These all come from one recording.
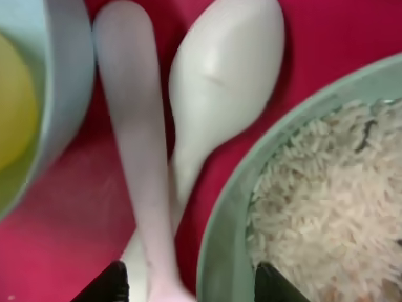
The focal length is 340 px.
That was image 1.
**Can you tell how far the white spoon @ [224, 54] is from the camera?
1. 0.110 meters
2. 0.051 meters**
1

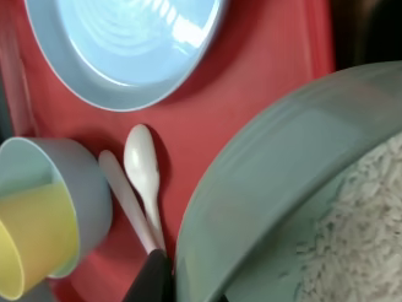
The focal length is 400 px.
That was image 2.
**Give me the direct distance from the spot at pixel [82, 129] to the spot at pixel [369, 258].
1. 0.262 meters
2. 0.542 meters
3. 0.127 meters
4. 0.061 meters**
1

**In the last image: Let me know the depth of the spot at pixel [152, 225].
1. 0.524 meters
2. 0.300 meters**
2

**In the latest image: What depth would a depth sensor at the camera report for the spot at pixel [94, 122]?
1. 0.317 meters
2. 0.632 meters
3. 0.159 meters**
1

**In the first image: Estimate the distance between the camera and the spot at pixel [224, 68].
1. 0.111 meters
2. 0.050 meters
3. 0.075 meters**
1

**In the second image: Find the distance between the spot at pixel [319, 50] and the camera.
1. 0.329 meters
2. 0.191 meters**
2

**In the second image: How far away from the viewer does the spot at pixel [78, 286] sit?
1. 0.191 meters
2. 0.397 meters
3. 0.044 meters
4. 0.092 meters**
2

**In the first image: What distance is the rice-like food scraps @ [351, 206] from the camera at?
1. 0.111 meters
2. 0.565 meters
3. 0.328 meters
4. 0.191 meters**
1

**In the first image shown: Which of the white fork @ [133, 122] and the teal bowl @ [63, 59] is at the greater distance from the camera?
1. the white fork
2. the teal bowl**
1

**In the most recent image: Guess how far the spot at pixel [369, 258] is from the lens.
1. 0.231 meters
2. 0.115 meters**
2

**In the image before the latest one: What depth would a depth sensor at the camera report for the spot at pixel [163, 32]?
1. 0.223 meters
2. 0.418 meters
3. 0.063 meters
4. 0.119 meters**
4

